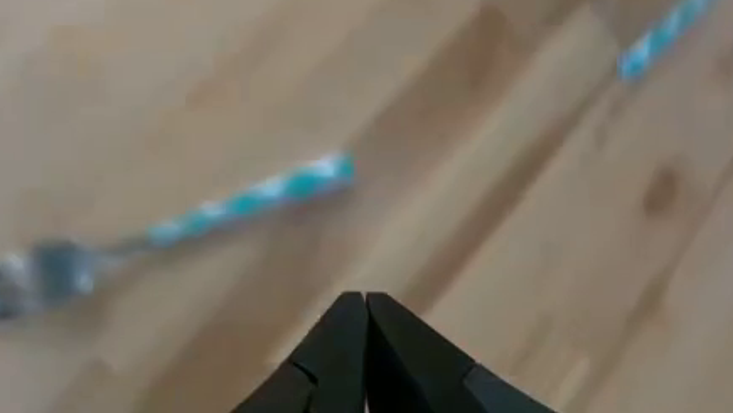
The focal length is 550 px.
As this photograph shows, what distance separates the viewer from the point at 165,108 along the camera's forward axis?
10.01 inches

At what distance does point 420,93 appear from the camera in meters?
0.299

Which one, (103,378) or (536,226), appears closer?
(103,378)

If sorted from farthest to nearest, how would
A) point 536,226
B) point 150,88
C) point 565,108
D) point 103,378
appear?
1. point 565,108
2. point 536,226
3. point 150,88
4. point 103,378

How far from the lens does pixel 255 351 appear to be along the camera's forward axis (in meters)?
0.247

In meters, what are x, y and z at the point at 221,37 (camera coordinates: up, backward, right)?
(0.084, -0.269, -0.073)

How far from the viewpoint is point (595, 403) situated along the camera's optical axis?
0.975ft

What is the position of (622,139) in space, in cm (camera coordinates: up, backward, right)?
(4.0, -33.6, 15.1)

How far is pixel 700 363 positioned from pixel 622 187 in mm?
110

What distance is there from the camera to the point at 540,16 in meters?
0.334

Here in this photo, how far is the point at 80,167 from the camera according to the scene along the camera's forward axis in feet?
0.777

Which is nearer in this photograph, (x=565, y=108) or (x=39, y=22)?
(x=39, y=22)

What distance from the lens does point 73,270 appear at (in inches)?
8.99

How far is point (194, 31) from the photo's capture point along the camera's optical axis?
26.6cm

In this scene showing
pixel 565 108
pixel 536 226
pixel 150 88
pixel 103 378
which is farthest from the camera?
pixel 565 108

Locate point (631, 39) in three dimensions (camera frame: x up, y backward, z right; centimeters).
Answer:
(10.3, -35.3, 16.3)

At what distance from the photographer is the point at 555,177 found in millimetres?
316

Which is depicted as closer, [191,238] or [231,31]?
[191,238]

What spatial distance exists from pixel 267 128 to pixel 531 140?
14.9cm

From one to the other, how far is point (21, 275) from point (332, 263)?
0.456 feet

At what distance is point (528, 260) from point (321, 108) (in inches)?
5.40

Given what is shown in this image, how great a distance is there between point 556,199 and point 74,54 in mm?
260

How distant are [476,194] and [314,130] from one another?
0.093m
